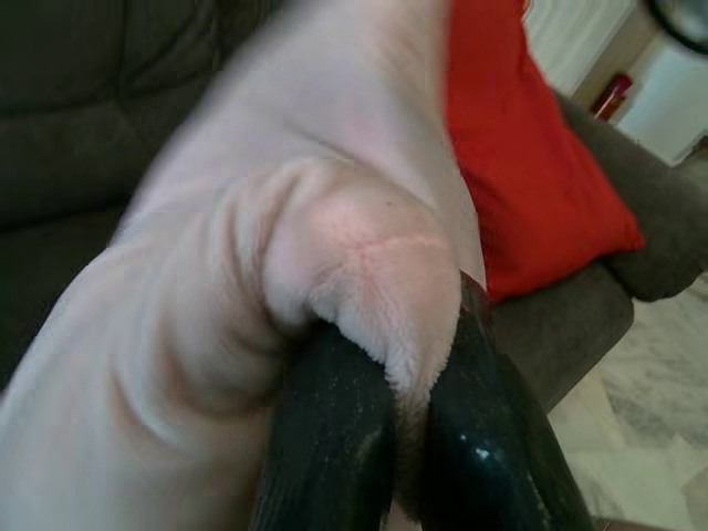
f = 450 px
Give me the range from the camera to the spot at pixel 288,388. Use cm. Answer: Approx. 6.2 cm.
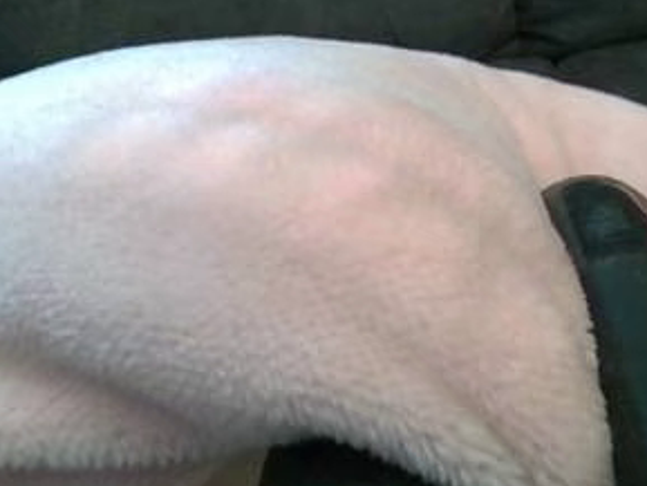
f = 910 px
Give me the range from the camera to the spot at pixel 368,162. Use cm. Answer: Approx. 6.3 cm.
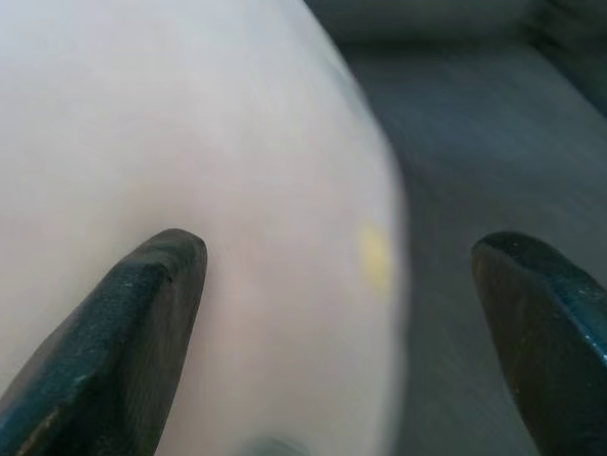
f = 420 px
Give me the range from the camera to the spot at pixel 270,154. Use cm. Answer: Approx. 13.1 cm.
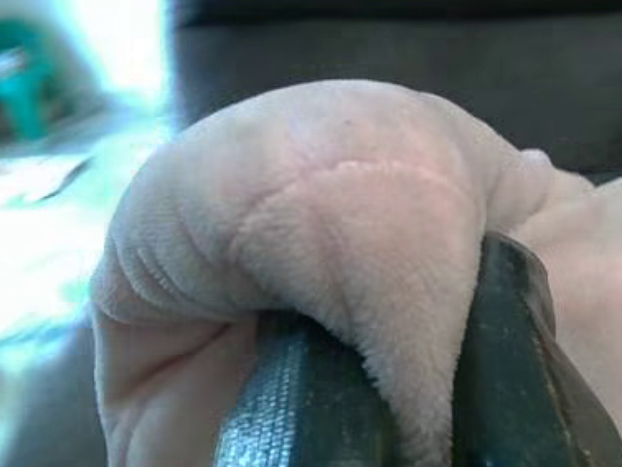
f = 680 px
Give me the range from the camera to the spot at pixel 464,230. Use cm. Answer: Approx. 6.6 cm.
